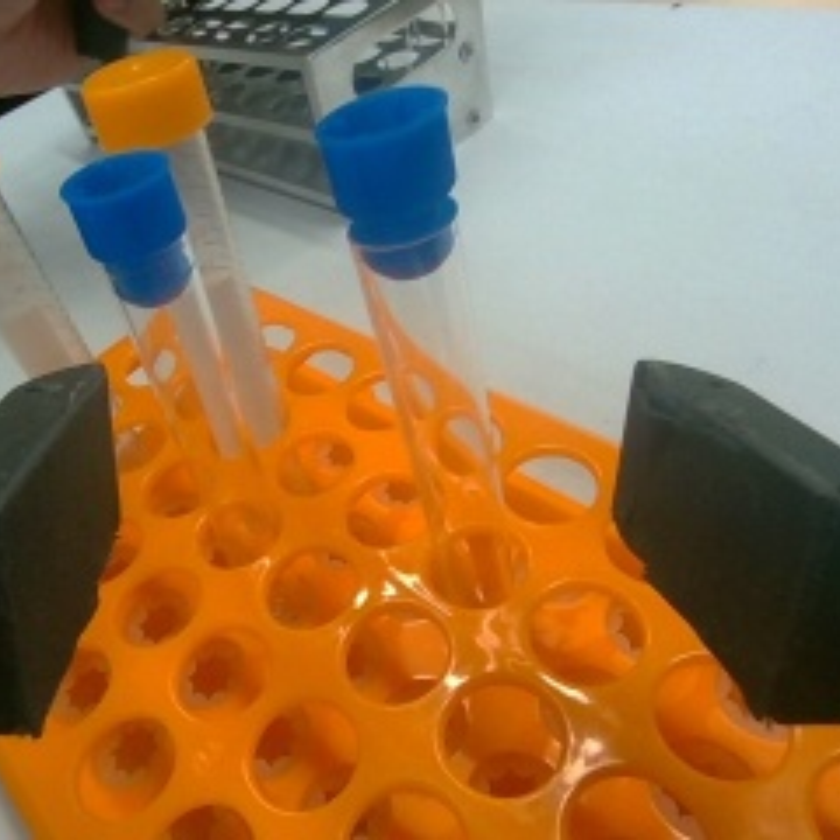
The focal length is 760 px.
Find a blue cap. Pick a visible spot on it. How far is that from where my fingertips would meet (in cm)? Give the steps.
Where the fingertips would meet: at (374, 464), depth ≈ 11.2 cm
Blue cap: at (120, 197), depth ≈ 10.4 cm
Ahead = object depth - fingertip depth = 10.4 - 11.2 = -0.8 cm
Right of the fingertips ≈ -3.5 cm
Down from the fingertips ≈ -3.7 cm
Distance = √(ahead² + right² + down²) = √((-0.8)² + (-3.5)² + (-3.7)²) = 5.2 cm
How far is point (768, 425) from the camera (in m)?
0.080
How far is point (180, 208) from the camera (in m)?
0.111
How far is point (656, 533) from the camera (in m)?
0.092
